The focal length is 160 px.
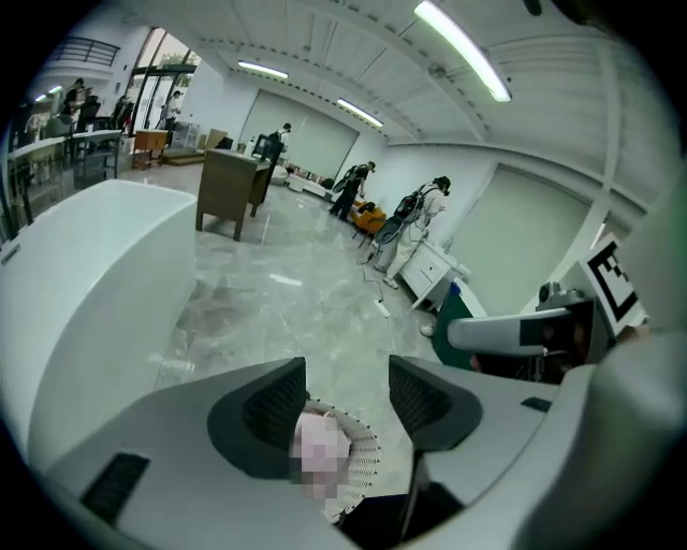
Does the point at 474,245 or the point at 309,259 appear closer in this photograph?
the point at 309,259

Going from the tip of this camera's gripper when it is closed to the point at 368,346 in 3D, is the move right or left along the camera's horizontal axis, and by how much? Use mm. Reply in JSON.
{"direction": "right", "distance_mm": 164}

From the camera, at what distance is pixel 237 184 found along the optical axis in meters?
1.110

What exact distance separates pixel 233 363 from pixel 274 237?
1.474 meters

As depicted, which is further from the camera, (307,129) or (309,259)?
(307,129)

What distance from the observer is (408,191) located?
3404 mm

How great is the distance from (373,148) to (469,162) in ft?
11.530

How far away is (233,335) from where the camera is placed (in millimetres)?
773

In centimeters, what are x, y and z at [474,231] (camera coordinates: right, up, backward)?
(195.9, 69.9, -207.0)

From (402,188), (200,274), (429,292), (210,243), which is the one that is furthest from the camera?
(402,188)

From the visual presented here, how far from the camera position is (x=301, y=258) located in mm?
1739

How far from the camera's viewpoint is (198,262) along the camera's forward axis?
978mm

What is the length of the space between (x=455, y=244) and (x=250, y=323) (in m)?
2.863

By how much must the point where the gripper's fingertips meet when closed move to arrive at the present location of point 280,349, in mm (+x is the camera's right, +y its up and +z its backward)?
(-397, -374, -759)

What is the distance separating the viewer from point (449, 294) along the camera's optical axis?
1.561 m

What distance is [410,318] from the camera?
188.7 cm

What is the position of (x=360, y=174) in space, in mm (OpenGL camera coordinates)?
(313, 2467, -3526)

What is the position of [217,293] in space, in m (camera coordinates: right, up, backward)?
(-0.855, -0.111, -0.903)

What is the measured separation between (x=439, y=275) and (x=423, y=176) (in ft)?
8.275

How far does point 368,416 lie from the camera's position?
780 millimetres

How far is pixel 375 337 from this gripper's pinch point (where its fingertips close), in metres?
1.341

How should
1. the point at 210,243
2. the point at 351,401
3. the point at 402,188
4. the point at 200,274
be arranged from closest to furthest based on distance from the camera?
1. the point at 351,401
2. the point at 200,274
3. the point at 210,243
4. the point at 402,188

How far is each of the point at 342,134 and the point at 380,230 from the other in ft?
14.515

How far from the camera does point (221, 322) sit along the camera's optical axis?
0.787 m

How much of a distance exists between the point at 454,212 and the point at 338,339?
271.6 cm

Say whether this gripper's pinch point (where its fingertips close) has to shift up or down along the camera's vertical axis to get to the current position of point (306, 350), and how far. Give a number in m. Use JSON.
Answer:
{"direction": "down", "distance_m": 0.409}

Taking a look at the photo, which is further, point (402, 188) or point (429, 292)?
point (402, 188)
